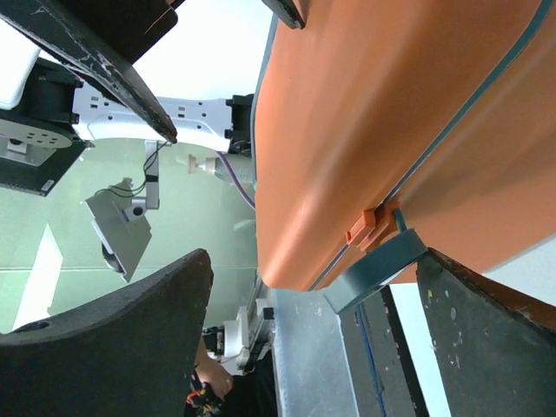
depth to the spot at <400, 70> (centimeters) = 8.7
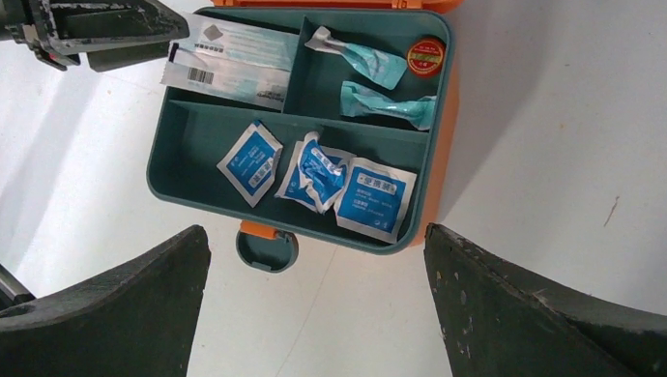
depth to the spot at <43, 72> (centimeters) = 57.7
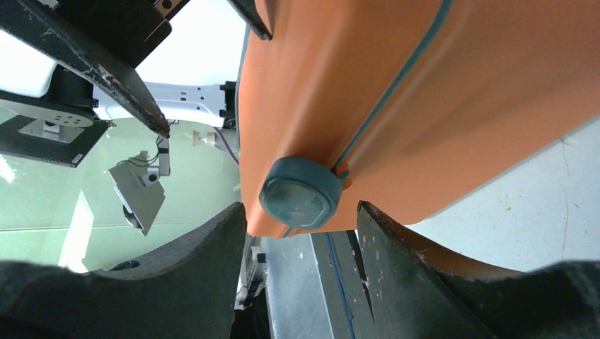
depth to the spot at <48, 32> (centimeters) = 14.2
